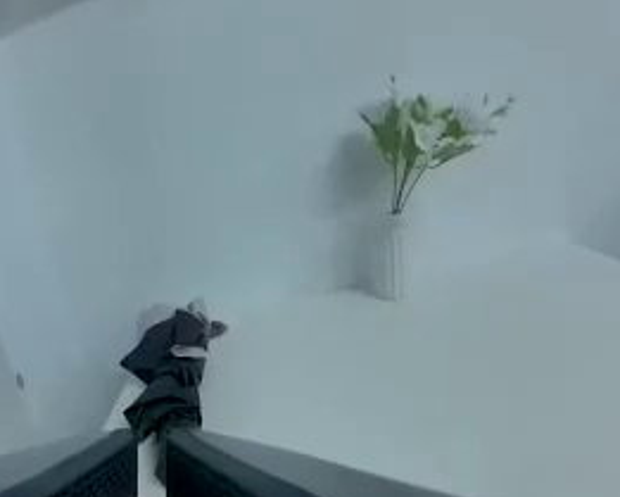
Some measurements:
Tell me how far into the scene the point at column 55, row 376 sits, measured from the camera. The camera is 48.1 centimetres from the point at column 55, row 376.
Find the depth of the point at column 27, row 243. 45.5 centimetres, roughly.
Check which of the point at column 43, row 191 and the point at column 433, row 479 is farther from the camera. The point at column 43, row 191.
does the point at column 378, row 53 exceed 80 centimetres in distance from the camera no
Report the depth value at the point at column 51, row 217. It's roughly 50.3 centimetres from the lens.
